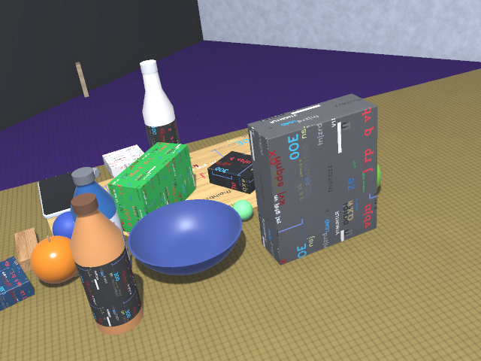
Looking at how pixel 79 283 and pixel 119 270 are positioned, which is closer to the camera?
pixel 119 270

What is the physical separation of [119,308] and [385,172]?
0.552m

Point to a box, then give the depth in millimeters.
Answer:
(152,183), 878 millimeters

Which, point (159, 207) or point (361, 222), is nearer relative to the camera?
point (361, 222)

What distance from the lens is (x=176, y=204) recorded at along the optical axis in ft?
2.895

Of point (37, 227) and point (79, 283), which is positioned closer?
point (79, 283)

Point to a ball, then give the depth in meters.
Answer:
(243, 209), 0.882 meters

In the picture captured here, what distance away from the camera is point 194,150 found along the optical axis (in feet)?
3.830

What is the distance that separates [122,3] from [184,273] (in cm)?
386.2

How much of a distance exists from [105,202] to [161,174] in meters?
0.164

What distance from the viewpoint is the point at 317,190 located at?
75.6 centimetres

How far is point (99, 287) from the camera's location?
66.4 centimetres

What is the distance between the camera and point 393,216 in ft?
2.829

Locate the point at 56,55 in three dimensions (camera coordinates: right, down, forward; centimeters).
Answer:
(-132.7, -90.3, 382.0)

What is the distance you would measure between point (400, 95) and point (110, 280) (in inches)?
35.76

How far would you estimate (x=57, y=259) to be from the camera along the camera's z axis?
0.776 metres

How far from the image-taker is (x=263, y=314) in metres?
0.704

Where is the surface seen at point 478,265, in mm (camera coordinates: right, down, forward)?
(331, 119, 736)

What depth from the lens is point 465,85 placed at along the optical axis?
1302 mm
